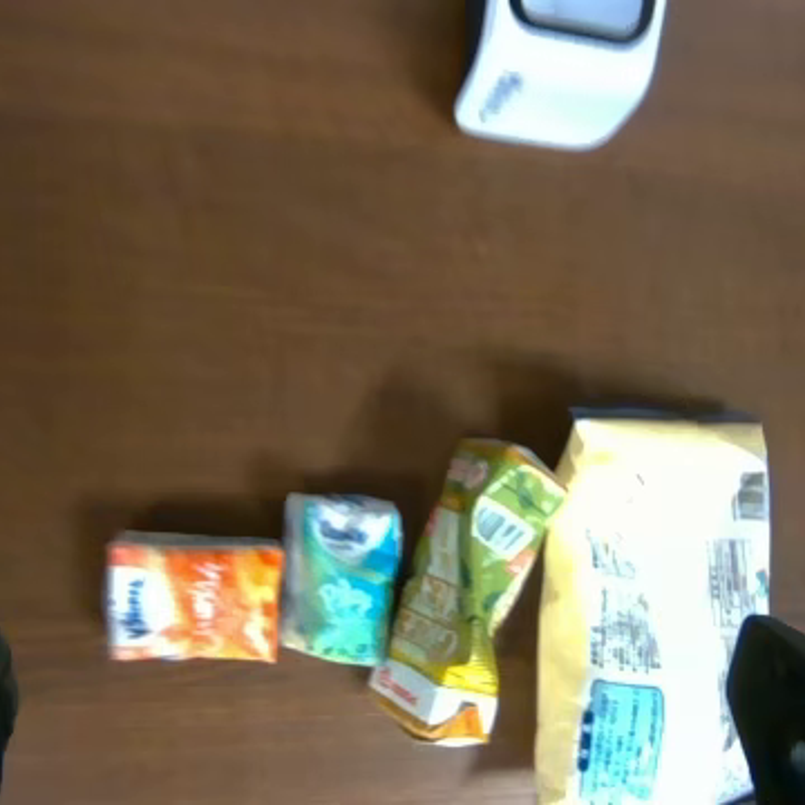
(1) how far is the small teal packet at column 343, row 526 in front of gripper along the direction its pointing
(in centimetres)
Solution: 20.3 cm
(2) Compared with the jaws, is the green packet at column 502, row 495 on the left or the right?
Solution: Right
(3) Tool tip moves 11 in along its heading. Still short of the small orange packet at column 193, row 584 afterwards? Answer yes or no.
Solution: No
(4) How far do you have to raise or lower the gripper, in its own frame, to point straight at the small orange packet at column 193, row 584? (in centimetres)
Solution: Down by 13.6 cm
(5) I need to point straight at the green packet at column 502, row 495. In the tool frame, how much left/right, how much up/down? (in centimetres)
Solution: Right by 5.4 cm, down by 10.5 cm
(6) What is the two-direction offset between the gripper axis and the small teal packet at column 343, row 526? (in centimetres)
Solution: Left by 1.6 cm, down by 12.4 cm
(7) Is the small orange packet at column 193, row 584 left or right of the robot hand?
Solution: Left
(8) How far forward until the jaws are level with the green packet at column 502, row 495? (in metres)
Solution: 0.201 m
